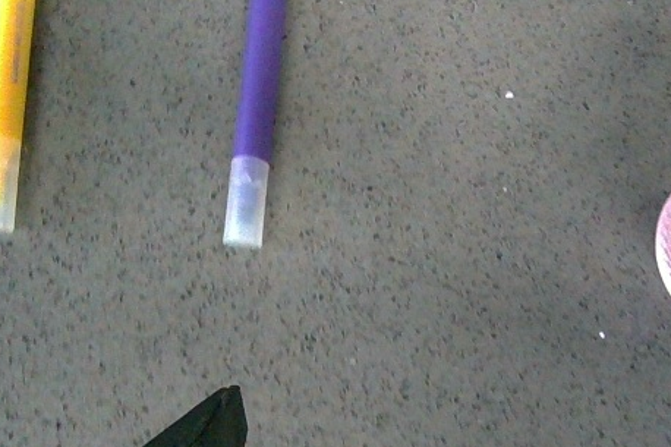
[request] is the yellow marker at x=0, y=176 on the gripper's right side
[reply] No.
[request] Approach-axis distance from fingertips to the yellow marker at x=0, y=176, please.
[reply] 5.4 inches.
